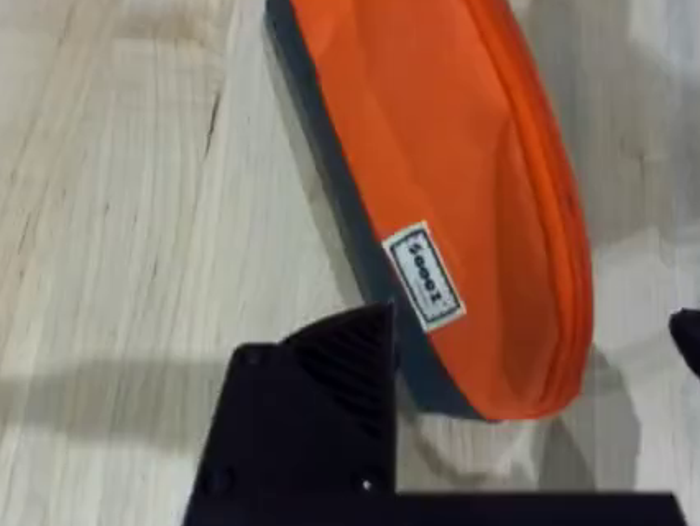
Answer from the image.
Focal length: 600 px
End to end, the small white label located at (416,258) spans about 38 millimetres.
